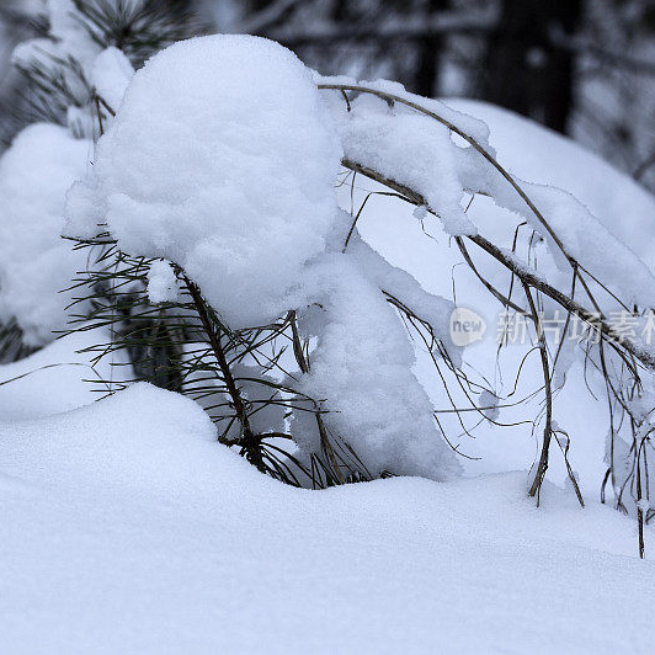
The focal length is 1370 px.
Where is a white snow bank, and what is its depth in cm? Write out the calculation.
Location: (223, 171)
Edges: (198, 38), (250, 324)
Size in the image = √((250 - 198)² + (324 - 38)²) = 291 px
True size ≈ 26.0 cm
Distance from the camera = focal length · true size / size in the image = 1370 · 26.0 / 291 = 122.4 cm
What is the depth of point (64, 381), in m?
1.40
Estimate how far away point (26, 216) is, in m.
1.47
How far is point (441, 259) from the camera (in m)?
1.52
